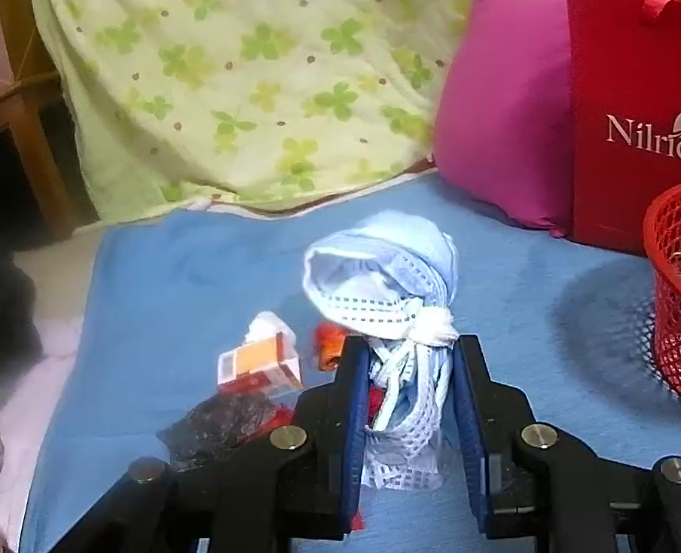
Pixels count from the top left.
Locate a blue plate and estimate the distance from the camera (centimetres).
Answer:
Not visible
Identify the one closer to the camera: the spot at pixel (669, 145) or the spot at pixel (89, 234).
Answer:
The spot at pixel (669, 145)
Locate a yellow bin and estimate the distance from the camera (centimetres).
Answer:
Yellow bin not visible
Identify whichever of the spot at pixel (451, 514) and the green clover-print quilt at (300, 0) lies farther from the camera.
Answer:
The green clover-print quilt at (300, 0)
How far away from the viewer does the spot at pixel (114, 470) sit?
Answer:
44.1 centimeters
